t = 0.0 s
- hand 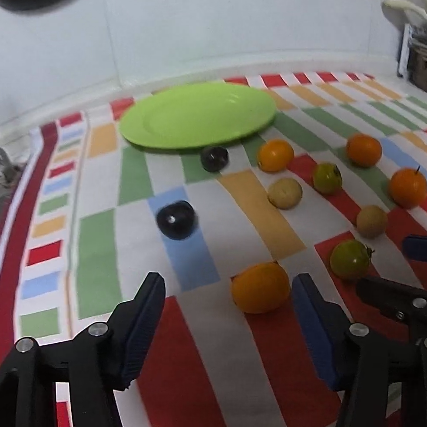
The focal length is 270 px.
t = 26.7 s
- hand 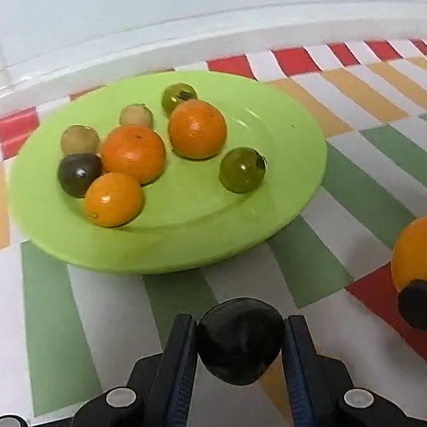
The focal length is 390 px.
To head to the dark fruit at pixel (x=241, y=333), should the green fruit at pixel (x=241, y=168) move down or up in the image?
down
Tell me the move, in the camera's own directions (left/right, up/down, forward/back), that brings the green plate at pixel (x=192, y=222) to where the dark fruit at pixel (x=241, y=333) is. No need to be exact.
3cm right, then 3cm down, then 11cm back
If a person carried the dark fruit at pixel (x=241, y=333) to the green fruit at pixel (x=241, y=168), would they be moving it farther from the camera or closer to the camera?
farther
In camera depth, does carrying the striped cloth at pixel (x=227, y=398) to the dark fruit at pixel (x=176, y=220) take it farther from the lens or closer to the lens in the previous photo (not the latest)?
farther
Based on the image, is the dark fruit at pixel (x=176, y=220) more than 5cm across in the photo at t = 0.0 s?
no
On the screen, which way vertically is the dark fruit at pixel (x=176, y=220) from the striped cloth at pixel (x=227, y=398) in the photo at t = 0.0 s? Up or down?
up
